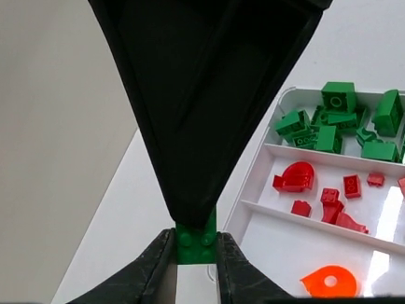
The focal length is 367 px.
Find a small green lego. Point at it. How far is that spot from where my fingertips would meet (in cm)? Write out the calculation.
Where the fingertips would meet: at (195, 238), depth ≈ 14.9 cm
Small green lego: at (194, 238), depth ≈ 14.3 cm
Ahead = object depth - fingertip depth = 14.3 - 14.9 = -0.6 cm
Right of the fingertips ≈ 0.0 cm
Down from the fingertips ≈ -0.1 cm
Total distance = sqrt(ahead^2 + right^2 + down^2) = sqrt((-0.6)^2 + 0.0^2 + (-0.1)^2) = 0.6 cm
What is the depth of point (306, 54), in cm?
54.6
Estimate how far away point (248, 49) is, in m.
0.114
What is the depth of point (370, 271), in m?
0.372
